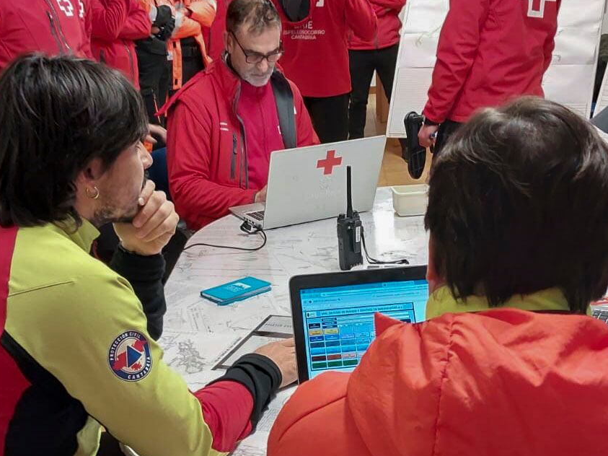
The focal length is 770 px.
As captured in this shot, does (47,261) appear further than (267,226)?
No

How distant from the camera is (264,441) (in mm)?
1198

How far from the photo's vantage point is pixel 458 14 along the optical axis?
9.83 feet

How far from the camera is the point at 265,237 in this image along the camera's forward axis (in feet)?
6.82

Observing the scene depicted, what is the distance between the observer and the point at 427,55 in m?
5.57

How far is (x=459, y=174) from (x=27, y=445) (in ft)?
2.22

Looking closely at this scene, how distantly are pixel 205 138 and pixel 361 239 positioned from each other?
2.57 ft

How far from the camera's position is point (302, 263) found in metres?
1.89

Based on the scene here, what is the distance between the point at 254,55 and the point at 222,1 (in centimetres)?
383

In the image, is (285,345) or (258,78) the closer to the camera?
(285,345)

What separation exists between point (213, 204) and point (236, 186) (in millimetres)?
159

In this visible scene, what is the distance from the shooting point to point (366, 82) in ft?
18.8

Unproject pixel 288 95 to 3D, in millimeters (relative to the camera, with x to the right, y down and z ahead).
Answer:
(-52, -445, 2585)

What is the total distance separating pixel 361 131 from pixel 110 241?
11.1ft

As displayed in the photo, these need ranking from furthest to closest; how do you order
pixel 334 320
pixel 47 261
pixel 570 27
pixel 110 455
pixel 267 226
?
pixel 570 27 > pixel 267 226 > pixel 110 455 > pixel 334 320 > pixel 47 261

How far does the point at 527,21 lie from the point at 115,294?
247 cm

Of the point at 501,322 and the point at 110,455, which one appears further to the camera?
the point at 110,455

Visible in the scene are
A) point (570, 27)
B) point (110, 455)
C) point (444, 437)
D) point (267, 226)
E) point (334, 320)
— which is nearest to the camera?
point (444, 437)

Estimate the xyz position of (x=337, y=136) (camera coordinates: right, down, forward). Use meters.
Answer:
(0.20, -0.55, 4.60)

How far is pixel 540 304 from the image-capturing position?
752mm

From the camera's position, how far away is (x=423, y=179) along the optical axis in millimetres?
4554

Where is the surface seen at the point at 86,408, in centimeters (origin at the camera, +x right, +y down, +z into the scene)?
(-29, 24, 104)

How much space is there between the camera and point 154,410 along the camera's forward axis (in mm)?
1038
